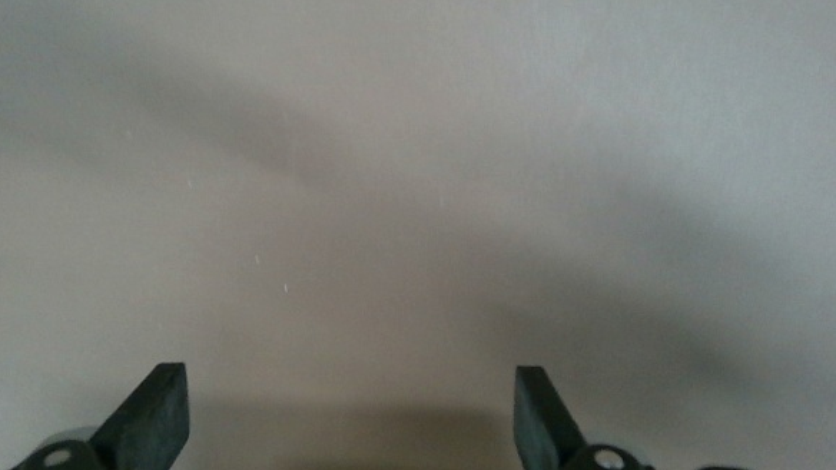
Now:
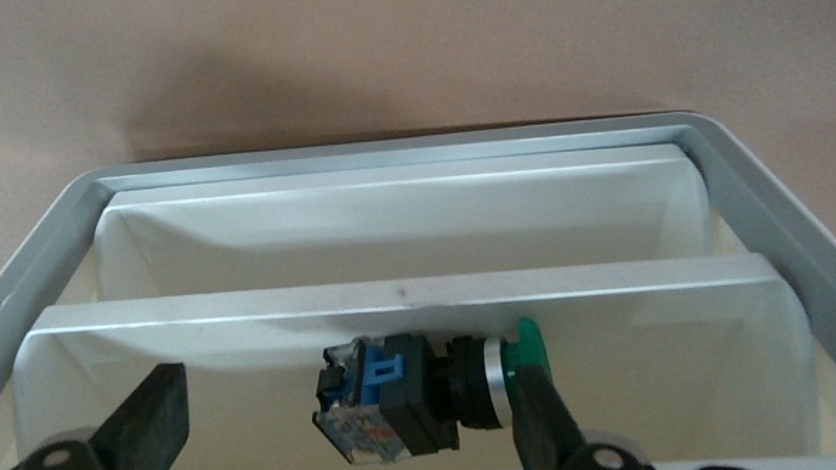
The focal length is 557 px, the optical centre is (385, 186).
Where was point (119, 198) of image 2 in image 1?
out of view
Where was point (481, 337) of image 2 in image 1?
out of view
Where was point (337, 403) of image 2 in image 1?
out of view
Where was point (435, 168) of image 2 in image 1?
out of view
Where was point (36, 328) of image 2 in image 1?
out of view
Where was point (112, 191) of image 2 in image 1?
out of view
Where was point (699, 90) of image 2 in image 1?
out of view
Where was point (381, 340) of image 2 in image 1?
out of view
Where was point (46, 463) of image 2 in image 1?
on the gripper
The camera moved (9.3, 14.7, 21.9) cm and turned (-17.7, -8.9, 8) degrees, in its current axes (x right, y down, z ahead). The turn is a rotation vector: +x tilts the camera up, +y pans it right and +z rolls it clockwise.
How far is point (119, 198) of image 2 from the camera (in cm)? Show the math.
Same point in image 1: out of view, so can't triangulate
Depth ≈ 24.5 cm
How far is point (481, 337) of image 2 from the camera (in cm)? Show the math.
Same point in image 1: out of view, so can't triangulate
Depth ≈ 18.9 cm
